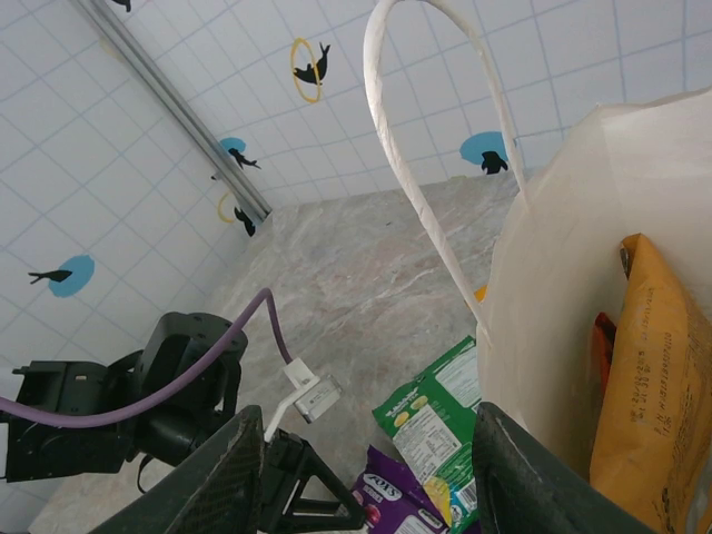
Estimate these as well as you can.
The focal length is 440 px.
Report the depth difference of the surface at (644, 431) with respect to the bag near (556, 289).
-4.7 centimeters

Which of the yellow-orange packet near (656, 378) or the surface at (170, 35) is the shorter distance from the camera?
The yellow-orange packet near (656, 378)

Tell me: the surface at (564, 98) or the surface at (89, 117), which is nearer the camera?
The surface at (564, 98)

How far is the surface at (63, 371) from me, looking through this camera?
33.1 centimeters

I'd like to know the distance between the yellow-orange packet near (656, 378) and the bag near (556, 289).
5.6 centimeters

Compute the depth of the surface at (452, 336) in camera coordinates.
49.2 centimeters

